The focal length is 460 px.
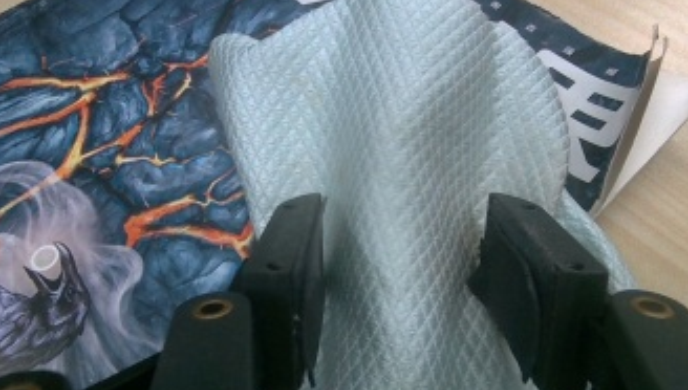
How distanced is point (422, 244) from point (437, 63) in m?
0.036

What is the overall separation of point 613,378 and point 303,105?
7.9cm

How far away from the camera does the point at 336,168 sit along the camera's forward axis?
0.098 metres

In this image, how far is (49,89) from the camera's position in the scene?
146 mm

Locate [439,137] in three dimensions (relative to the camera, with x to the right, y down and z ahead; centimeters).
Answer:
(1.9, -1.1, 9.0)

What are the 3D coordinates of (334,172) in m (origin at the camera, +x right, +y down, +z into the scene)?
(-0.002, -0.005, 0.098)

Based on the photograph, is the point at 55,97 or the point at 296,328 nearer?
the point at 296,328

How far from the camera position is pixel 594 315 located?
64 mm

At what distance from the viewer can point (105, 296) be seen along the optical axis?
0.376 ft

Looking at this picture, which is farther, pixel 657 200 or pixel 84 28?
pixel 84 28

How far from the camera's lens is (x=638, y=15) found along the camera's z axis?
0.159 metres

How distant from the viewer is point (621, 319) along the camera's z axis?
5.9 centimetres

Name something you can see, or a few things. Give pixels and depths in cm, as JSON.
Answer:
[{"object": "cloth", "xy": [393, 107], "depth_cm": 8.9}, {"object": "magazine cover", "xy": [78, 84], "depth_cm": 14.7}]

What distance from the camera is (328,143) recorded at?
3.97 inches

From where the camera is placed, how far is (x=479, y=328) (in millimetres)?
87

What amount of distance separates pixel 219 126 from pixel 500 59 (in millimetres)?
81

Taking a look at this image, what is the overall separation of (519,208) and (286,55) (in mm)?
63

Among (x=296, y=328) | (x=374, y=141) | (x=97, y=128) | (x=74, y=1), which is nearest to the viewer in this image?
(x=296, y=328)
